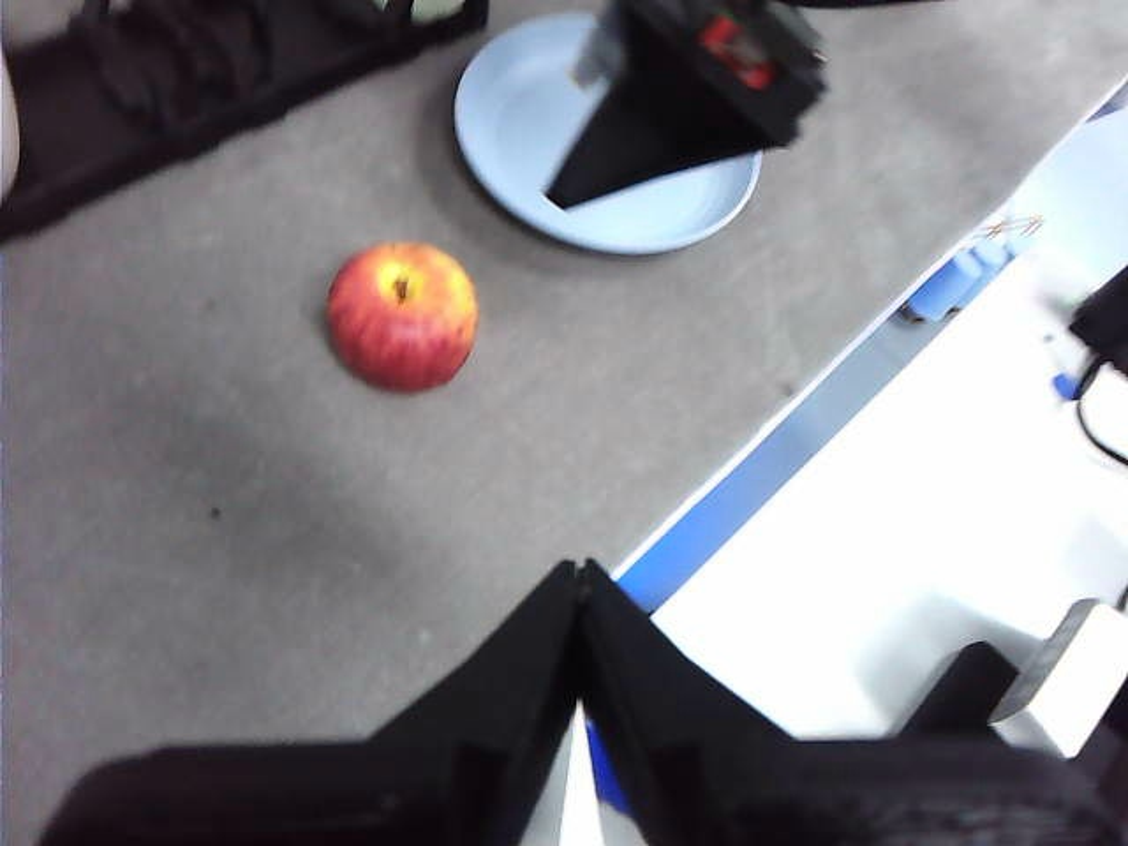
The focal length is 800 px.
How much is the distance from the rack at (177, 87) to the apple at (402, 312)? 213 mm
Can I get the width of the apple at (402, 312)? 78 mm
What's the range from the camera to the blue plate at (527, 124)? 522 mm
